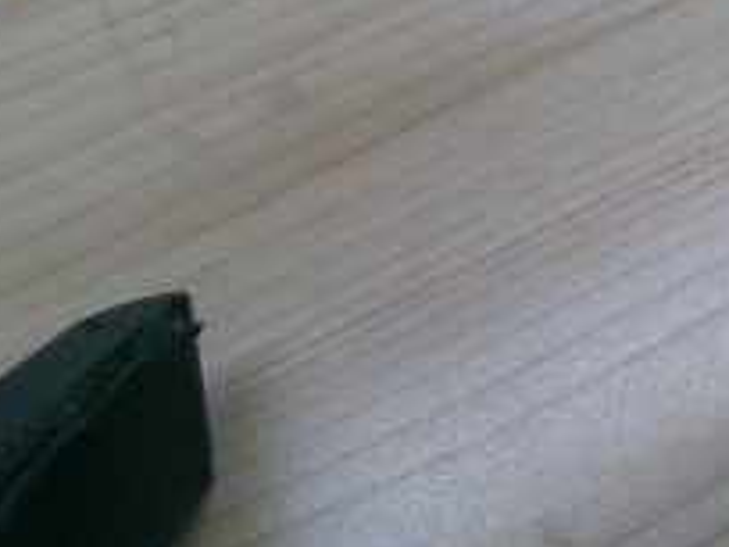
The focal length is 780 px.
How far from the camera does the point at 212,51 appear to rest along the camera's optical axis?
0.133 metres

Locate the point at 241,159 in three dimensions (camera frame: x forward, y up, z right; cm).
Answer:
(12.3, 1.7, -1.8)

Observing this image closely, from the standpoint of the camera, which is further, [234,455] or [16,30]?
[16,30]

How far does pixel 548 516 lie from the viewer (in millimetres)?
92

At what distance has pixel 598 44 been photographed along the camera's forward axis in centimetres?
12.2

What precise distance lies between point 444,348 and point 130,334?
4.1cm

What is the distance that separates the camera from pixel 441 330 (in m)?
0.105

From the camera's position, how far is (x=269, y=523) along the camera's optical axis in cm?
9.8

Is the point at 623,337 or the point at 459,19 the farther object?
the point at 459,19

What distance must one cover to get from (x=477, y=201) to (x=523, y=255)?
0.011 metres

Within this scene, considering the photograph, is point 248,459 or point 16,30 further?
point 16,30

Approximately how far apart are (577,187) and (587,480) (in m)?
0.043

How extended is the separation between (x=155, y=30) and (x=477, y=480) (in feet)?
0.302

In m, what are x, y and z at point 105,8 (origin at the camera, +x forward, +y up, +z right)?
(0.141, 0.045, -0.043)

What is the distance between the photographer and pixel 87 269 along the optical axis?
119 millimetres

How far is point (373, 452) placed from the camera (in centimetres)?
10.0

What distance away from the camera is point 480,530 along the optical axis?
0.093 meters

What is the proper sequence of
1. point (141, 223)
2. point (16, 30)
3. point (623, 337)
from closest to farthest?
point (623, 337) → point (141, 223) → point (16, 30)

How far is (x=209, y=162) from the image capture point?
12.4 cm

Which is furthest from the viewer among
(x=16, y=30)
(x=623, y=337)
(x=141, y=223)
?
(x=16, y=30)

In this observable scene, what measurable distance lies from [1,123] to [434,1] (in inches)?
2.81

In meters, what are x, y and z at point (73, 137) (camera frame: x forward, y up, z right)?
(0.130, 0.021, -0.044)

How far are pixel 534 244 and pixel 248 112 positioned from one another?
50mm
